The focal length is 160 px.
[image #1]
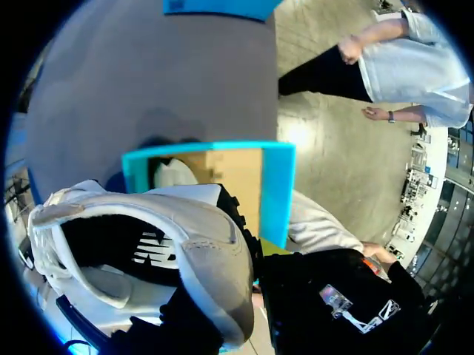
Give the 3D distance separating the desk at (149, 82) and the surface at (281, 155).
35.6 cm
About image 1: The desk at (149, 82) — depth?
25.5 cm
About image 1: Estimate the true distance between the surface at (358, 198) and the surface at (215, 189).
287.3 cm
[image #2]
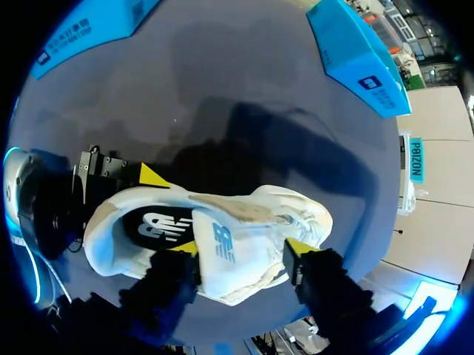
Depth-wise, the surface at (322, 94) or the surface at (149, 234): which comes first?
The surface at (149, 234)
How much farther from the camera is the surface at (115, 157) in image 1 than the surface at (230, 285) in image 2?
18.7 cm
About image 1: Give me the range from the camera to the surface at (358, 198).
221.5 cm
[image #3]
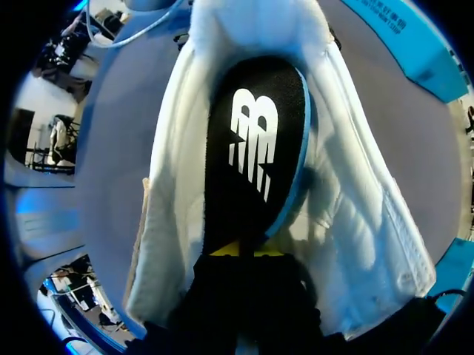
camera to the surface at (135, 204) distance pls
14.1 cm
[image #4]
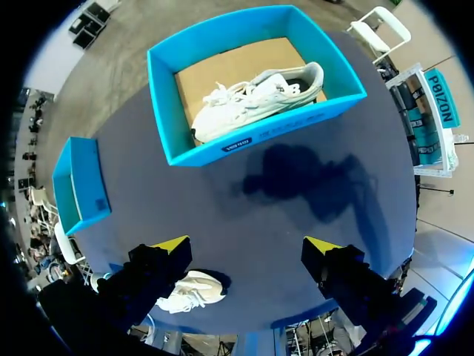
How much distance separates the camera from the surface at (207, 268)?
38.4 cm
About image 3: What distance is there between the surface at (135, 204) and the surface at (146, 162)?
5.0 cm
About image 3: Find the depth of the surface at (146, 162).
14.1 cm
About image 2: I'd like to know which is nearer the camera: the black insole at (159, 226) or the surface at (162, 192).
The surface at (162, 192)
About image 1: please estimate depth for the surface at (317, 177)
164.2 cm
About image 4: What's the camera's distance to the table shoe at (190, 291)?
31.3 cm
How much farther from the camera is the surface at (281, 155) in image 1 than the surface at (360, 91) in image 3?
20.3 cm
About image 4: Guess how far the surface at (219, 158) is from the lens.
34.6 cm
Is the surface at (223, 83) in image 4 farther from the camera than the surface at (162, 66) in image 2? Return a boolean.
True
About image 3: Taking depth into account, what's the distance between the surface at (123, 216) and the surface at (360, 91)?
32.1 cm
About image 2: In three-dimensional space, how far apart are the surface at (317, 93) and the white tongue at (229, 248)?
30.9 cm
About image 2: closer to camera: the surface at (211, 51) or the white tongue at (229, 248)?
The white tongue at (229, 248)
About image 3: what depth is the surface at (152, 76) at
14.3 cm
